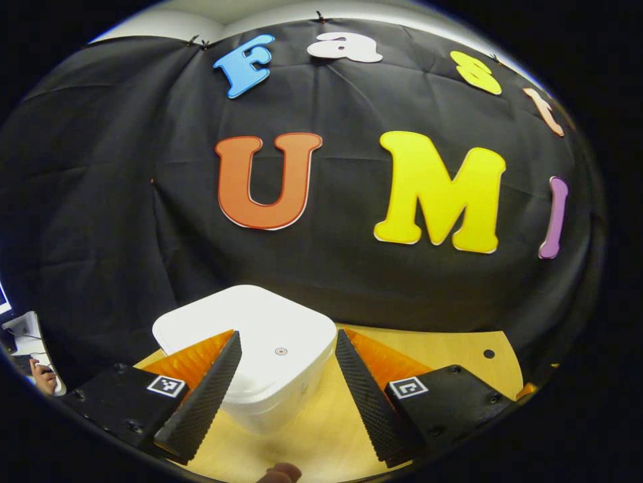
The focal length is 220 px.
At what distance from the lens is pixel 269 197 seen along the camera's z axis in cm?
51.3

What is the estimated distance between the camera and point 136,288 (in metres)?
0.56

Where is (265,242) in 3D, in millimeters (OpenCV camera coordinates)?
(-144, 3, 540)

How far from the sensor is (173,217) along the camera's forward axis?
587 millimetres

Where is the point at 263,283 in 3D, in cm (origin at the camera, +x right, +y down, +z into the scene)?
(-16.2, 13.5, 57.9)

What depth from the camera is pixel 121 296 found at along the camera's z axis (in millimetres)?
505

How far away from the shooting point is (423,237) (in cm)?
45.9

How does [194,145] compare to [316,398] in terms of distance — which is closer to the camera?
[316,398]

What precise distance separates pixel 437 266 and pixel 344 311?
0.969 ft

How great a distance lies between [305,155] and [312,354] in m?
0.46

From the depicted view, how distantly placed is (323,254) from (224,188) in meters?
0.34

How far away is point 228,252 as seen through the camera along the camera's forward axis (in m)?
0.57

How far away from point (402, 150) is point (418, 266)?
0.31m

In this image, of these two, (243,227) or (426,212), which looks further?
(243,227)

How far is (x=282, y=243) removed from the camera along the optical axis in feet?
1.75

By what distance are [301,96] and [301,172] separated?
0.828ft

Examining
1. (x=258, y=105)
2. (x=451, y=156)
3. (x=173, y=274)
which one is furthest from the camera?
(x=173, y=274)

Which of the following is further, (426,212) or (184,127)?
(184,127)

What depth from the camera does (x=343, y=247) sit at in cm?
50.7

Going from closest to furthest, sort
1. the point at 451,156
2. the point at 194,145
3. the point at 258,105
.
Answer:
the point at 451,156
the point at 258,105
the point at 194,145

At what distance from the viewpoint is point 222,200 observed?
540mm

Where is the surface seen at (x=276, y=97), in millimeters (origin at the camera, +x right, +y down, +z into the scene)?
(-106, -452, 457)

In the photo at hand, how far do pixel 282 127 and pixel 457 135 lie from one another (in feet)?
1.46
